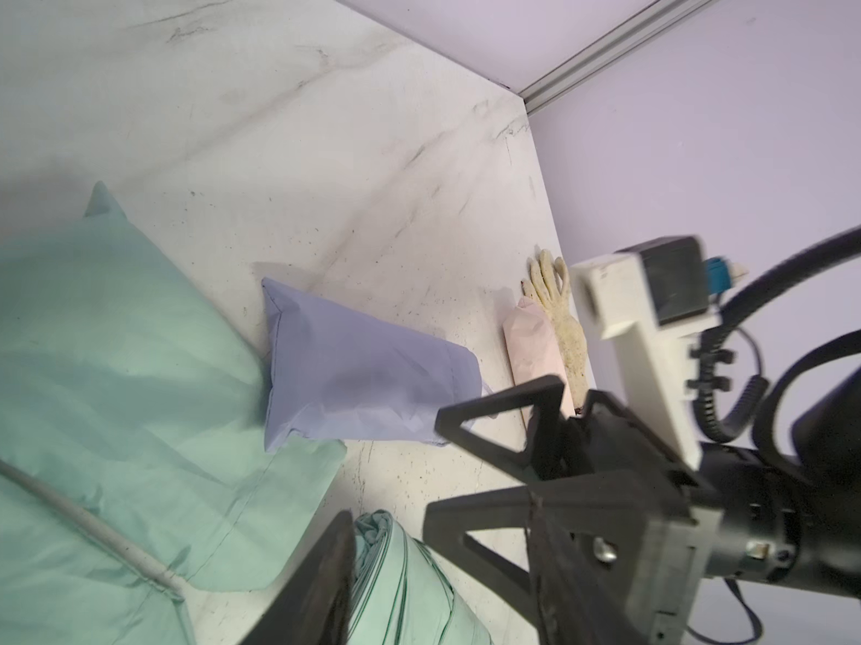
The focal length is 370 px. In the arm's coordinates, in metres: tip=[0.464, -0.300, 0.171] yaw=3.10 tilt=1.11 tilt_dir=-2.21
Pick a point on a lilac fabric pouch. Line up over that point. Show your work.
Lilac fabric pouch: pixel (365, 376)
Spot straight below the gripper: (231, 504)
Gap right in the image ≈ 0.057 m
Gap up in the image ≈ 0.066 m
Image right, in the arm's axes = (cos(yaw), sin(yaw)) = (cos(3.10), sin(3.10)) = (-0.999, 0.042)
Image up, in the arm's axes = (-sin(yaw), cos(yaw)) = (-0.042, -0.999)
Move = gap right × image right + gap up × image up = 0.057 × (-0.999, 0.042) + 0.066 × (-0.042, -0.999) = (-0.060, -0.064) m
New position = tip + move = (0.464, -0.300) + (-0.060, -0.064) = (0.404, -0.364) m
Length of the move = √((-0.060)² + (-0.064)²) = 0.088 m
Already lined up (within 0.02 m)? 0.088 ≥ 0.02, so no
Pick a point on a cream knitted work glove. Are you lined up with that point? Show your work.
Cream knitted work glove: pixel (540, 288)
Spot straight below the gripper: (231, 504)
Gap right in the image ≈ 0.339 m
Gap up in the image ≈ 0.231 m
Image right, in the arm's axes = (cos(yaw), sin(yaw)) = (cos(3.10), sin(3.10)) = (-0.999, 0.042)
Image up, in the arm's axes = (-sin(yaw), cos(yaw)) = (-0.042, -0.999)
Move = gap right × image right + gap up × image up = 0.339 × (-0.999, 0.042) + 0.231 × (-0.042, -0.999) = (-0.348, -0.217) m
New position = tip + move = (0.464, -0.300) + (-0.348, -0.217) = (0.116, -0.517) m
Length of the move = √((-0.348)² + (-0.217)²) = 0.410 m
Lined up (within 0.02 m)? 0.410 ≥ 0.02, so no
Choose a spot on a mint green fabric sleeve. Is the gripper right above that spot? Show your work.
Mint green fabric sleeve: pixel (99, 379)
Spot straight below the gripper: (231, 504)
Gap right in the image ≈ -0.063 m
Gap up in the image ≈ 0.048 m
Image right, in the arm's axes = (cos(yaw), sin(yaw)) = (cos(3.10), sin(3.10)) = (-0.999, 0.042)
Image up, in the arm's axes = (-sin(yaw), cos(yaw)) = (-0.042, -0.999)
Move = gap right × image right + gap up × image up = -0.063 × (-0.999, 0.042) + 0.048 × (-0.042, -0.999) = (0.061, -0.051) m
New position = tip + move = (0.464, -0.300) + (0.061, -0.051) = (0.525, -0.351) m
Length of the move = √(0.061² + (-0.051)²) = 0.080 m
Lined up (within 0.02 m)? 0.080 ≥ 0.02, so no
